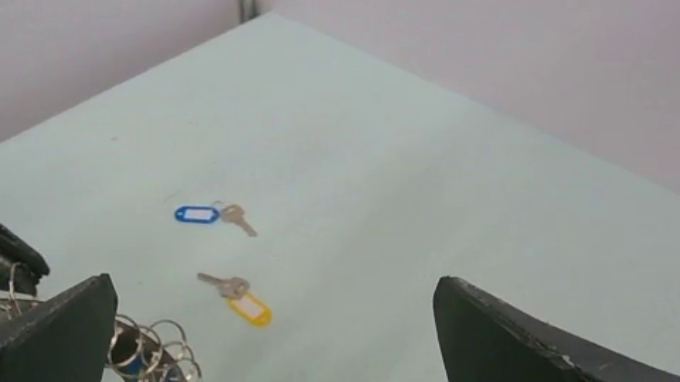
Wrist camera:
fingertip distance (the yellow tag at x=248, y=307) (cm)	37.3
